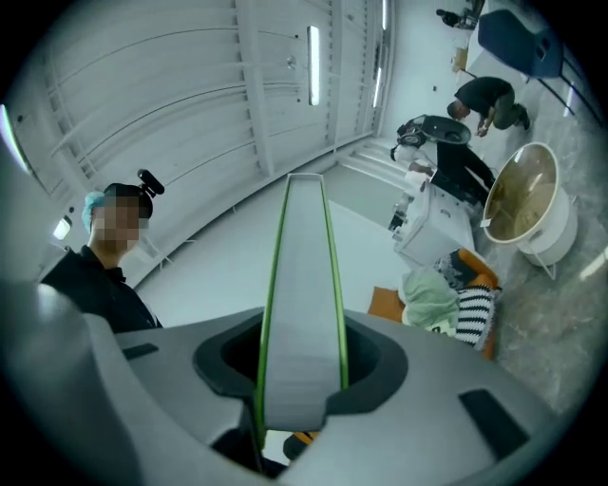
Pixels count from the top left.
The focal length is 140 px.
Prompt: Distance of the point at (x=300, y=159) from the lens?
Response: The z-distance from the camera to the point at (x=300, y=159) is 7.5 feet.

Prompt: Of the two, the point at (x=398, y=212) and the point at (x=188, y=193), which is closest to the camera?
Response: For the point at (x=398, y=212) versus the point at (x=188, y=193), closer to the camera is the point at (x=188, y=193).

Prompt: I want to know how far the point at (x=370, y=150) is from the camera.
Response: Measured from the camera, the point at (x=370, y=150) is 10.8 feet away.

